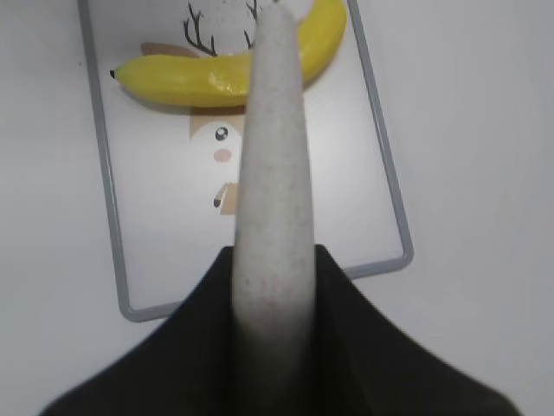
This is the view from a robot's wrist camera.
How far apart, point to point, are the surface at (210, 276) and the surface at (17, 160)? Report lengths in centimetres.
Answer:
30.3 centimetres
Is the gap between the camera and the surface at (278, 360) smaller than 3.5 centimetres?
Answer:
No
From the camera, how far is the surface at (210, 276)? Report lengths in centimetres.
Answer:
9.8 centimetres
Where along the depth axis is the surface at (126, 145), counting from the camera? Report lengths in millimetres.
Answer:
331 millimetres
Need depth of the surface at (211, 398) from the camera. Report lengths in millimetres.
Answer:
65 millimetres
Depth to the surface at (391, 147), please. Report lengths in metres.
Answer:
0.339 metres
